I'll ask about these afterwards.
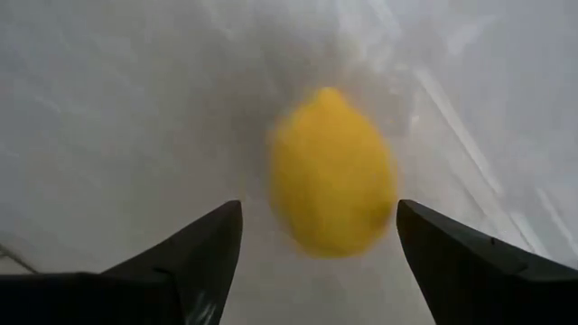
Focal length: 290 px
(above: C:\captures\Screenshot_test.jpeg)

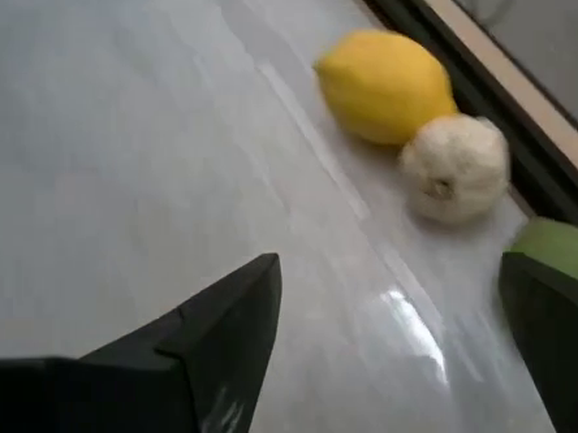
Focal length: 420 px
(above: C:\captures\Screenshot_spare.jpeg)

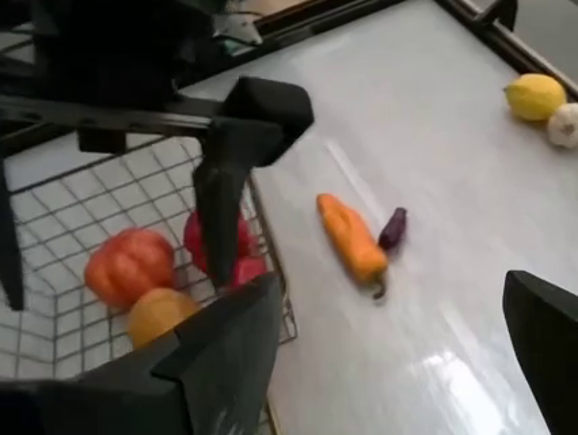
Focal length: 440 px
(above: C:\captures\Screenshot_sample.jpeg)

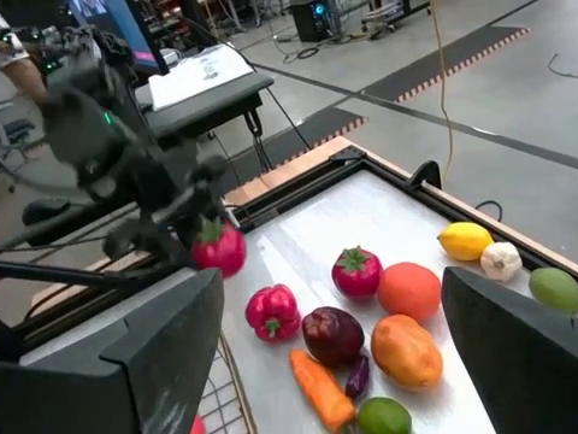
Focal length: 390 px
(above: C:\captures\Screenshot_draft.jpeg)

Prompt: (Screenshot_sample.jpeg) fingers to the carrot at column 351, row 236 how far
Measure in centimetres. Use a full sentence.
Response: Distance from the claw tips to the carrot at column 351, row 236 is estimated at 33 cm.

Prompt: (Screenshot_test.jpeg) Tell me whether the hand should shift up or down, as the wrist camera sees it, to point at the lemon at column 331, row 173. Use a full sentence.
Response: In the wrist camera image, pointing straight at the lemon at column 331, row 173 requires the gripper to move up.

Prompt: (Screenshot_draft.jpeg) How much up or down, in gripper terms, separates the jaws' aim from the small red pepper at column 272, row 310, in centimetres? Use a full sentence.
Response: To bring the jaws onto the small red pepper at column 272, row 310 vertically in the wrist view, the gripper should travel 24 cm down.

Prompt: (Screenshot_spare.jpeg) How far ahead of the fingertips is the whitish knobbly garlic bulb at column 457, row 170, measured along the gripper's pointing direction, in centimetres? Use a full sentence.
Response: The forward distance from the fingertips along the gripper's axis to the whitish knobbly garlic bulb at column 457, row 170 is 8 cm.

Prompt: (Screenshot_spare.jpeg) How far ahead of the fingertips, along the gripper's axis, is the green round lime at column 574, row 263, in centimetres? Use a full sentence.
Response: The approach depth from the fingertips to the green round lime at column 574, row 263 is about 4 cm.

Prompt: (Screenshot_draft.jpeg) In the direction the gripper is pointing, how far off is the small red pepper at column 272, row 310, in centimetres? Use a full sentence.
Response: The axial distance from the jaws to the small red pepper at column 272, row 310 is 35 cm.

